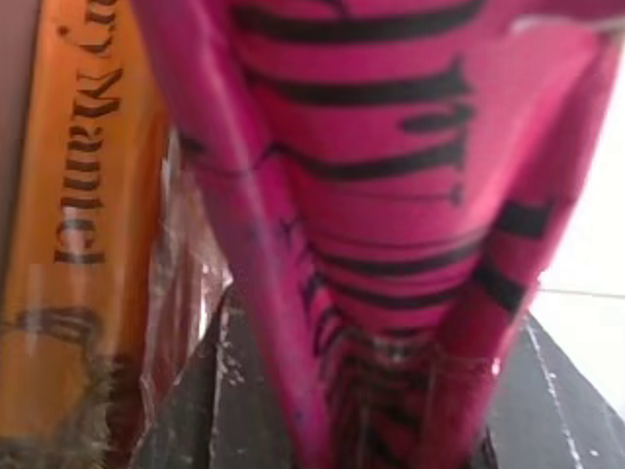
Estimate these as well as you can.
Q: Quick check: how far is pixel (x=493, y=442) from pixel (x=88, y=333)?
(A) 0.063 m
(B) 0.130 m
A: (A) 0.063 m
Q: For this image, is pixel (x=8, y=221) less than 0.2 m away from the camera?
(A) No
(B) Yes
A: (B) Yes
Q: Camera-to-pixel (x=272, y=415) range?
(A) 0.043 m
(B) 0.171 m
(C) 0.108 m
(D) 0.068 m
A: (D) 0.068 m
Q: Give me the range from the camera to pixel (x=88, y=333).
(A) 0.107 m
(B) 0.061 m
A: (A) 0.107 m
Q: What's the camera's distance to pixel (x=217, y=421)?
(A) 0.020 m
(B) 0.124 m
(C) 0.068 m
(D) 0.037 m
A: (C) 0.068 m
